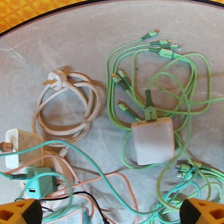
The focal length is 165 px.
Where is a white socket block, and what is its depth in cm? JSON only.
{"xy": [22, 146], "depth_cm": 19.5}
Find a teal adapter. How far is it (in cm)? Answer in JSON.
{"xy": [39, 183], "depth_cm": 18.4}
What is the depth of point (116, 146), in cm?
23.9
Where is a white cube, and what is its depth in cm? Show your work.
Location: (153, 139)
Edges: (133, 144), (174, 138)
Size in the image = √((174 - 133)² + (144 - 138)²) = 41 px
True size ≈ 4.9 cm
Depth = focal length × true size / size in the image = 165 × 4.9 / 41 = 19.7 cm
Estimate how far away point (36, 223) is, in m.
0.078
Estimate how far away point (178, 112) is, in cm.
21.9
